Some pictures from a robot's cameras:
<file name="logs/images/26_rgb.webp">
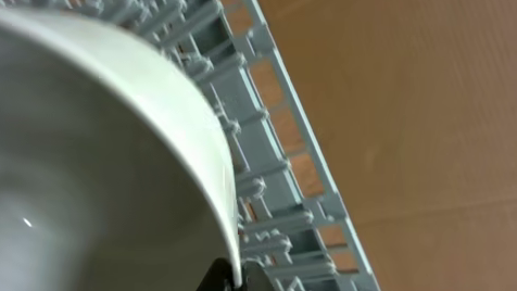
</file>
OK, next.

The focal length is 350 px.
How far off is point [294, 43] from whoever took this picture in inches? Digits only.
22.7
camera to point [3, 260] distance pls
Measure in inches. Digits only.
5.6
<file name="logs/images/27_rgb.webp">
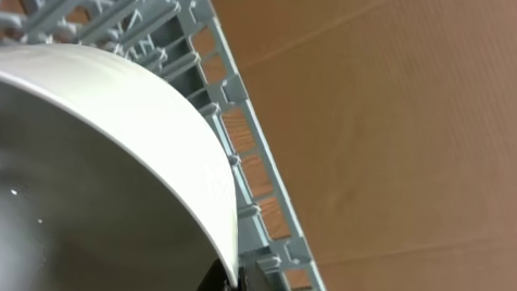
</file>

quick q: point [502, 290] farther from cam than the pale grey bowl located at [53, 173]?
yes
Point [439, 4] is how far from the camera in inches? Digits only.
19.4
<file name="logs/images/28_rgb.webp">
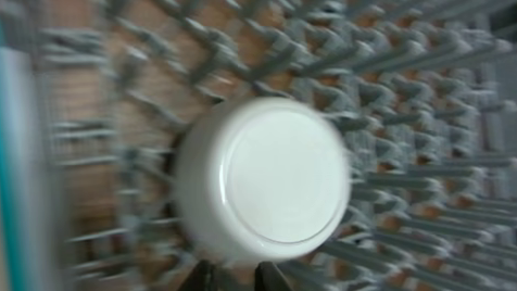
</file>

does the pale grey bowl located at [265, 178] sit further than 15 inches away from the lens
no
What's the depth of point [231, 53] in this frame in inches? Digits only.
11.2
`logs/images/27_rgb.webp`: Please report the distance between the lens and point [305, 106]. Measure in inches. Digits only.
22.9
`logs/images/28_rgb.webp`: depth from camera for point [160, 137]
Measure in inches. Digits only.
10.5
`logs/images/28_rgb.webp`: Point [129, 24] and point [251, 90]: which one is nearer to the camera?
point [129, 24]
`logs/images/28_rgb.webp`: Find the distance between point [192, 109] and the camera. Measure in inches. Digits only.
10.9
